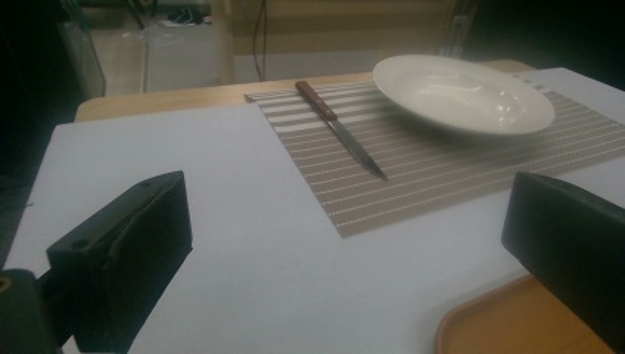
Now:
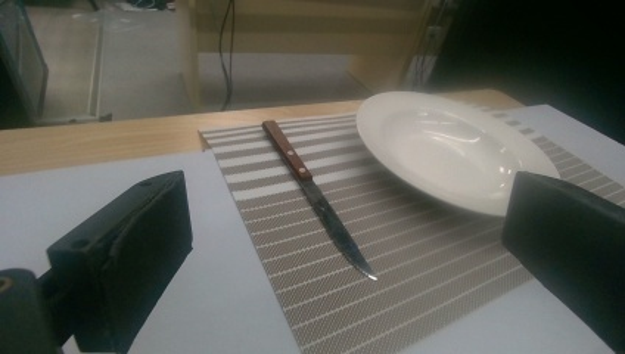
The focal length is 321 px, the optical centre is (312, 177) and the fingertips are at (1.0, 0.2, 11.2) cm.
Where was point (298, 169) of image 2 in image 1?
[325, 111]
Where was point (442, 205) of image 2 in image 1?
[446, 129]
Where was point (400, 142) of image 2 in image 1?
[411, 91]
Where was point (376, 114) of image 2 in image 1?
[390, 71]
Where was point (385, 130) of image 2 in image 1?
[398, 83]
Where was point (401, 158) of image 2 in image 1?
[412, 101]
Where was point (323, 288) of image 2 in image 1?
[345, 183]
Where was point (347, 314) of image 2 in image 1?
[364, 198]
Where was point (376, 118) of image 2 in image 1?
[390, 74]
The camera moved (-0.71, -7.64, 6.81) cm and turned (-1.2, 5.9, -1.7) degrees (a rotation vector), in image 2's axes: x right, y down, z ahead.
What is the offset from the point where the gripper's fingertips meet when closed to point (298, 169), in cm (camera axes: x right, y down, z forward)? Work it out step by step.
Match in image 1: (325, 111)
Lens distortion: small
Corrected for the turn = (325, 111) rotated by (1.2, -5.9, 1.7) degrees = (294, 104)
Parallax in y = 104 - 169 = -65 px
Pixels from centre = 104 - 177 = -73 px
Depth = (focal length * move down - pixels from centre * move ahead) / parallax = (321 * (-7.64) - (-73) * 6.81) / (-65) = (-2452.44 - (-497.13)) / (-65) = -1955.31 / (-65) = 30.1 cm
Right of the camera = (x - centre x) * depth / focal length = (298 - 312) * 30.1 / 321 = -1.3 cm
Down from the camera = (y - centre y) * depth / focal length = (169 - 177) * 30.1 / 321 = -0.8 cm
Offset = (right, down, depth) - fingertips = (-1.3, -0.8, 30.1) - (1.0, 0.2, 11.2) = (-2.3, -1.0, 18.9) cm
Between the fingers? no
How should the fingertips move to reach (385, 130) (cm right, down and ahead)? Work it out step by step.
Match in image 1: (398, 83)
Lens distortion: small
Corrected for the turn = (398, 83) rotated by (1.2, -5.9, 1.7) degrees = (367, 80)
Parallax in y = 80 - 130 = -50 px
Pixels from centre = 80 - 177 = -97 px
Depth = (focal length * move down - pixels from centre * move ahead) / parallax = (321 * (-7.64) - (-97) * 6.81) / (-50) = (-2452.44 - (-660.57)) / (-50) = -1791.87 / (-50) = 35.8 cm
Right of the camera = (x - centre x) * depth / focal length = (385 - 312) * 35.8 / 321 = 8.1 cm
Down from the camera = (y - centre y) * depth / focal length = (130 - 177) * 35.8 / 321 = -5.2 cm
Offset = (right, down, depth) - fingertips = (8.1, -5.2, 35.8) - (1.0, 0.2, 11.2) = (7.1, -5.4, 24.6) cm
Between the fingers? no
